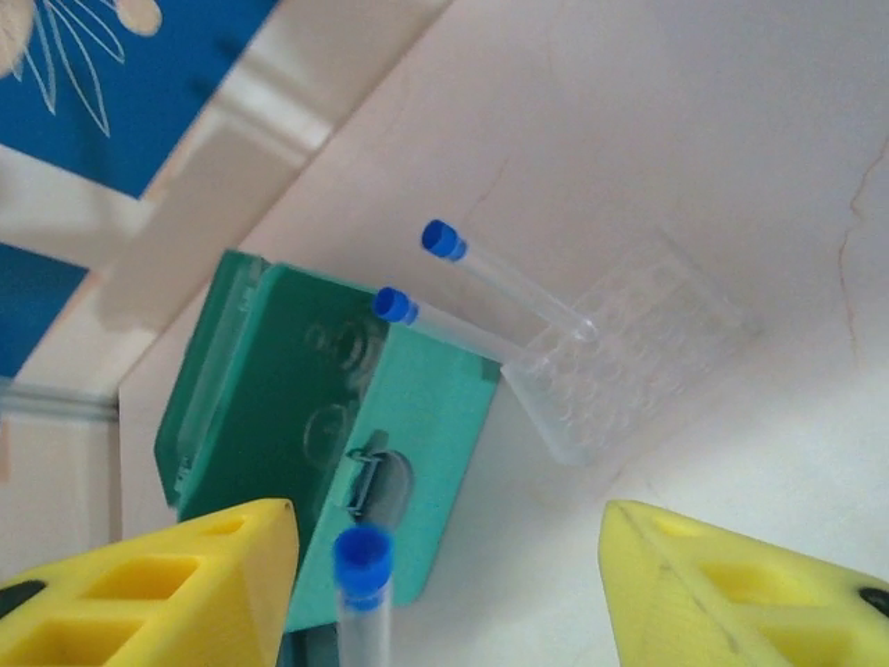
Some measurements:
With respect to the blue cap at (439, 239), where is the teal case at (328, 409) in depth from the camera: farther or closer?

Farther

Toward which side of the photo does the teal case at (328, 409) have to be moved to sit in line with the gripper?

Right

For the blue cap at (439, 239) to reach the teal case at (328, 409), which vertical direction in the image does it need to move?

Down

